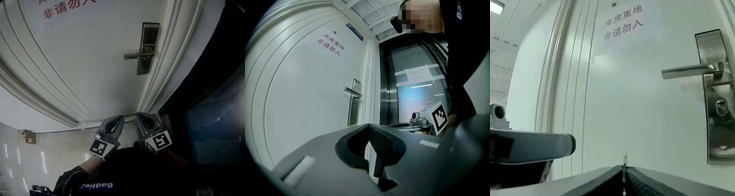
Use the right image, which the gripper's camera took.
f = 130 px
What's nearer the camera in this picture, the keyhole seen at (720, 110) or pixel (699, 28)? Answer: the keyhole seen at (720, 110)
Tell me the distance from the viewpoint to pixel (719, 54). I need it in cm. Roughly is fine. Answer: about 26 centimetres
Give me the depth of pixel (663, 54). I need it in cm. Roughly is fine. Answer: about 37 centimetres
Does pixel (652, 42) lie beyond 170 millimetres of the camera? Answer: yes
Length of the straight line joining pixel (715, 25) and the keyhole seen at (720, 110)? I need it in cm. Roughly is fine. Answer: about 23 centimetres
